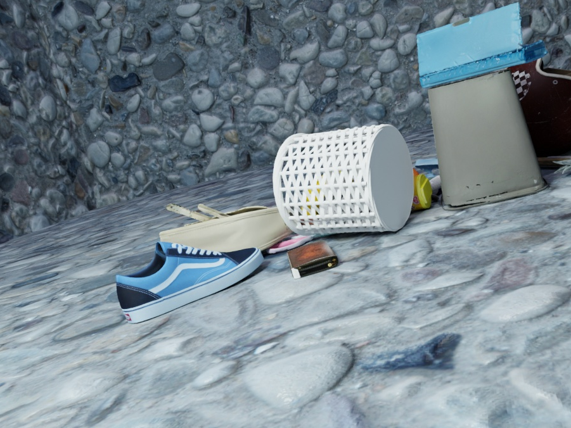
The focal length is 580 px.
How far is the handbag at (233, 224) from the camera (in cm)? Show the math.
Edges: (161, 231), (289, 235)
True span ~ 24.6 cm
Span in the image = sqrt((289 - 161)**2 + (235 - 231)**2) = 128 px
Depth = focal length * true span / span in the image = 580 * 24.6 / 128 = 111.5 cm
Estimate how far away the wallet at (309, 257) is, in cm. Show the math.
Edges: (291, 270), (337, 256)
True span ~ 7.7 cm
Span in the image = sqrt((337 - 291)**2 + (270 - 256)**2) = 48 px
Depth = focal length * true span / span in the image = 580 * 7.7 / 48 = 93.0 cm
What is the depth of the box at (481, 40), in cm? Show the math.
Edges: (419, 81), (543, 43)
True span ~ 24.2 cm
Span in the image = sqrt((543 - 419)**2 + (81 - 43)**2) = 130 px
Depth = focal length * true span / span in the image = 580 * 24.2 / 130 = 108.0 cm
